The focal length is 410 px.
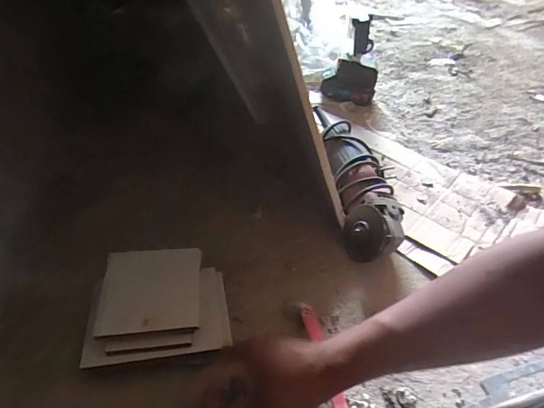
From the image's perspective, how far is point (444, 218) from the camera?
0.634 m

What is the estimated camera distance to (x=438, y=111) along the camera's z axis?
35.94 inches

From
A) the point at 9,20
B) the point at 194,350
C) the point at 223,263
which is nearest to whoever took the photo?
the point at 194,350

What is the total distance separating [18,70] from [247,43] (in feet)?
1.841

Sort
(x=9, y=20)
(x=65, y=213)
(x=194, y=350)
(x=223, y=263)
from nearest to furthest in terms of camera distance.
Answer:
(x=194, y=350) < (x=223, y=263) < (x=65, y=213) < (x=9, y=20)

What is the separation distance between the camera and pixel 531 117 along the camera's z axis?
918 mm

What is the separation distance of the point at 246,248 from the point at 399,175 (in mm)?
308

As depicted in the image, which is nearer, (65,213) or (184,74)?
(65,213)

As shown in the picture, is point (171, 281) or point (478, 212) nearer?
point (171, 281)

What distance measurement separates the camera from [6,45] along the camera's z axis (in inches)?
27.10

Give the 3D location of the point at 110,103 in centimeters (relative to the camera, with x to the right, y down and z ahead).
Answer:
(-31.4, -19.6, 79.4)

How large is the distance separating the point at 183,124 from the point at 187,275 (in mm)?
429

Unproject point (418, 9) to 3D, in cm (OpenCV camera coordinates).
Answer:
(55.3, -73.5, 153.5)

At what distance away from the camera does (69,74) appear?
756 mm

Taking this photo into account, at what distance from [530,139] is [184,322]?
79.9 centimetres

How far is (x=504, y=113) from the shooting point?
0.926 m

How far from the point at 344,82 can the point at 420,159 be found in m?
0.268

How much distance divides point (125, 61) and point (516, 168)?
767 mm

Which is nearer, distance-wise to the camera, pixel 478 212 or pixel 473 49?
pixel 478 212

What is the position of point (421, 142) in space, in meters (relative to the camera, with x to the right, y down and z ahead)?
(0.296, -0.122, 0.807)

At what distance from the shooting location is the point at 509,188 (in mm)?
699

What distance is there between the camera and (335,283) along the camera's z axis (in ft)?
1.726

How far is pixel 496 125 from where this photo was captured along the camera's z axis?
87.9cm
